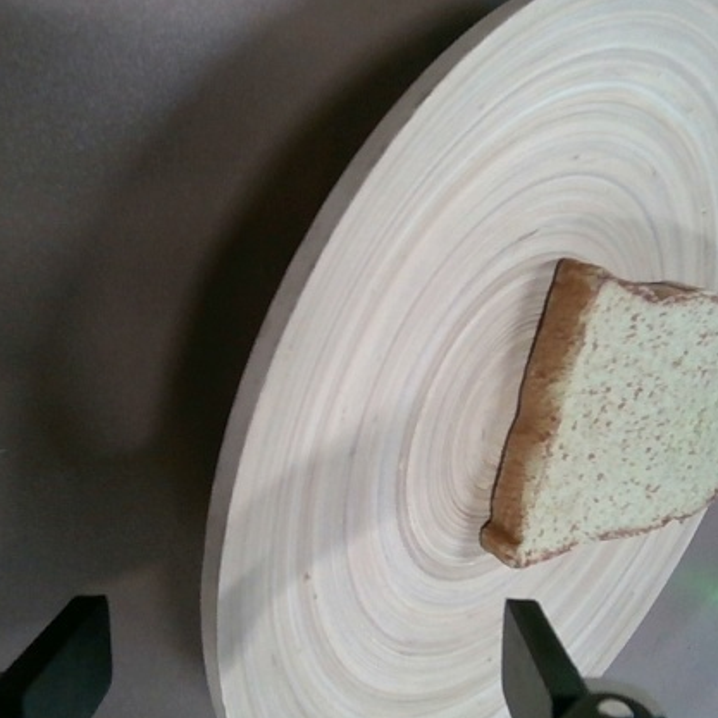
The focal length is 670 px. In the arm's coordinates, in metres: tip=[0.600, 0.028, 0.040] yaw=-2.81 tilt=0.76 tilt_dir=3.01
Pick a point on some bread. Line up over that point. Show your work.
Bread: at (644, 424)
Where the gripper would land: (273, 609)
Error right in the image ≈ 0.181 m
Error up in the image ≈ -0.004 m
Image right, in the arm's axes = (cos(yaw), sin(yaw)) = (cos(-2.81), sin(-2.81)) = (-0.946, -0.326)
Image up, in the arm's axes = (-sin(yaw), cos(yaw)) = (0.326, -0.946)
Move = error right · image right + error up · image up = 0.181 · (-0.946, -0.326) + (-0.004) · (0.326, -0.946) = (-0.173, -0.055) m
New position = tip + move = (0.600, 0.028) + (-0.173, -0.055) = (0.427, -0.027) m
Length of the move = √((-0.173)² + (-0.055)²) = 0.182 m
Lined up before moving (within 0.02 m)? 0.182 ≥ 0.02, so no
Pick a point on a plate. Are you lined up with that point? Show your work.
Plate: at (396, 482)
Where the gripper would land: (273, 609)
Error right in the image ≈ 0.062 m
Error up in the image ≈ 0.005 m
Image right, in the arm's axes = (cos(yaw), sin(yaw)) = (cos(-2.81), sin(-2.81)) = (-0.946, -0.326)
Image up, in the arm's axes = (-sin(yaw), cos(yaw)) = (0.326, -0.946)
Move = error right · image right + error up · image up = 0.062 · (-0.946, -0.326) + 0.005 · (0.326, -0.946) = (-0.057, -0.025) m
New position = tip + move = (0.600, 0.028) + (-0.057, -0.025) = (0.543, 0.003) m
Length of the move = √((-0.057)² + (-0.025)²) = 0.062 m
Lined up (within 0.02 m)? 0.062 ≥ 0.02, so no
